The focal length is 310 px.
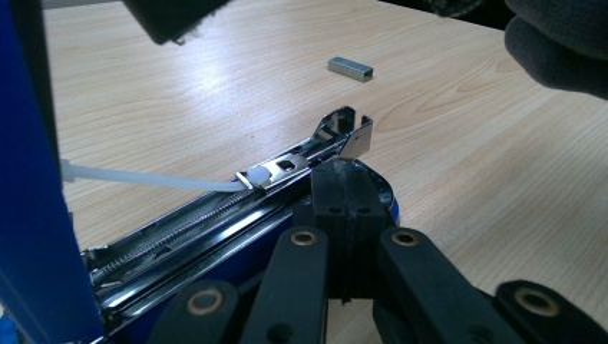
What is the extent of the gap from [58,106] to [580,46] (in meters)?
0.268

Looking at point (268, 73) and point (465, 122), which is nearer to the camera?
point (465, 122)

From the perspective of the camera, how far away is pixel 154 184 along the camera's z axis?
0.145 m

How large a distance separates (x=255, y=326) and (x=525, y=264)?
0.373 ft

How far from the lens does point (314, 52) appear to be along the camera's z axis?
287mm

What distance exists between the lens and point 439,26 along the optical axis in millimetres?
350

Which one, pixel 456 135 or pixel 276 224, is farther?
pixel 456 135

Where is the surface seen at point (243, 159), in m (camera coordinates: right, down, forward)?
(-0.032, -0.007, 0.165)

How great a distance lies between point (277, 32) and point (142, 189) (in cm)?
24.9

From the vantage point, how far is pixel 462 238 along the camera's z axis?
125 millimetres

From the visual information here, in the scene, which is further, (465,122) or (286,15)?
(286,15)

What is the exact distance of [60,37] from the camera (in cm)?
31.9

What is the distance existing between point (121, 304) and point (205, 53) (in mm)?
255

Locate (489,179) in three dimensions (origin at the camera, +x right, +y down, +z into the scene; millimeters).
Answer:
(91, 4, 152)

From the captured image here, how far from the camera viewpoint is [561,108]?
0.678ft

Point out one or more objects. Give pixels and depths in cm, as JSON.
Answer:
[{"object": "exposed metal magazine", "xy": [237, 208], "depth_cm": 9.0}]

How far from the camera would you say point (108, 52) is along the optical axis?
28.6 cm

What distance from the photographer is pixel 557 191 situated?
0.478 feet
